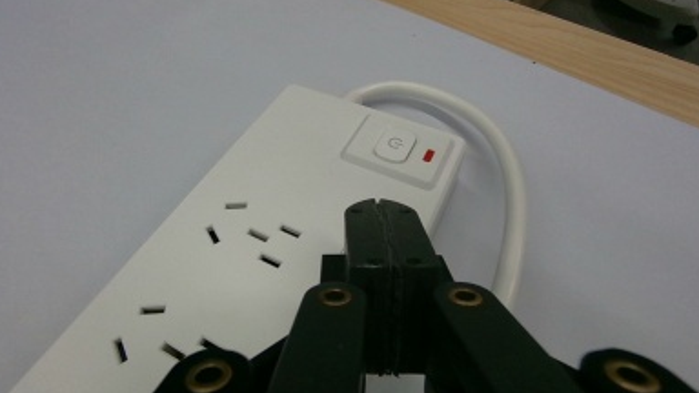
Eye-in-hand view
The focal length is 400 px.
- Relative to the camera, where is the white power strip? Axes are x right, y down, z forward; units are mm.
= (-40, 23, 127)
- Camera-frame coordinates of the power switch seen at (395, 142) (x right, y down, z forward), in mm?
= (21, -25, 155)
